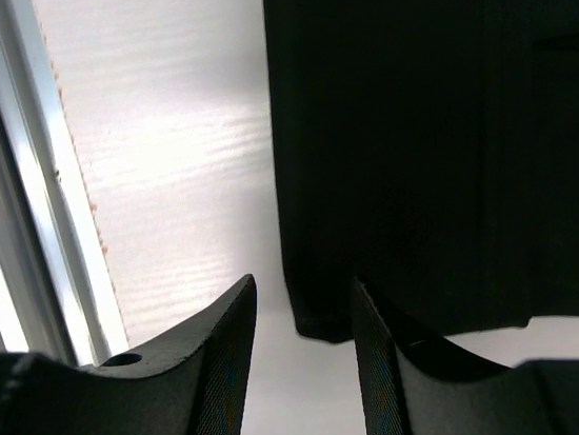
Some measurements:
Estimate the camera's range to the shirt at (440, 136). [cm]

approximately 15.8 centimeters

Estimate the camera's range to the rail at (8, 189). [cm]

approximately 17.7 centimeters

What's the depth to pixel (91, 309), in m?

approximately 0.184 meters

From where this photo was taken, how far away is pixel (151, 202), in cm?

approximately 17.4 centimeters

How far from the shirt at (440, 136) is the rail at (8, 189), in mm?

approximately 179 millimeters

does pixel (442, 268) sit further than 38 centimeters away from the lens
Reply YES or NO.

NO

